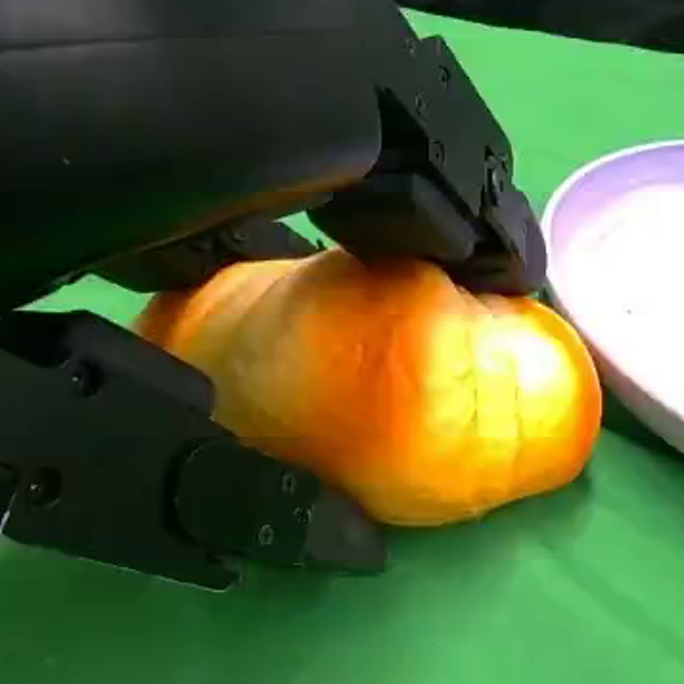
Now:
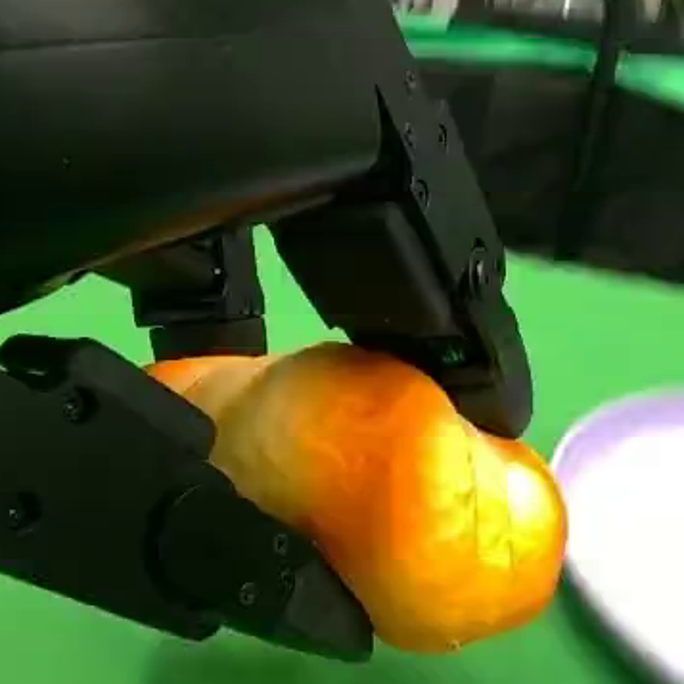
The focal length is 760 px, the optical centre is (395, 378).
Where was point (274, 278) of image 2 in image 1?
hidden
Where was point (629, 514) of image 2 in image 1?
[631, 271]
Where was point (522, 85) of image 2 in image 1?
out of view
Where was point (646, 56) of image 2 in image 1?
out of view
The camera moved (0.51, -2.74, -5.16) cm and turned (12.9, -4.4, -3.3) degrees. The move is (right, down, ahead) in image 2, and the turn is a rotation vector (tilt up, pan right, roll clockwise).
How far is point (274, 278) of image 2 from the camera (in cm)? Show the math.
Same point in image 1: hidden, so can't triangulate
Depth by eye: about 49.4 cm
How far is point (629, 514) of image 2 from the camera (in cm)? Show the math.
Same point in image 1: (631, 271)
Lens distortion: small
Corrected for the turn = (631, 271) rotated by (-12.9, 4.4, 3.3) degrees = (697, 458)
Parallax in x = 697 - 629 = 68 px
Pixels from centre = 697 - 395 = 302 px
Depth = (focal length * move right - pixels from centre * move ahead) / parallax = (760 * 0.51 - 302 * (-5.16)) / 68 = (387.6 - (-1558.32)) / 68 = 1945.92 / 68 = 28.6 cm
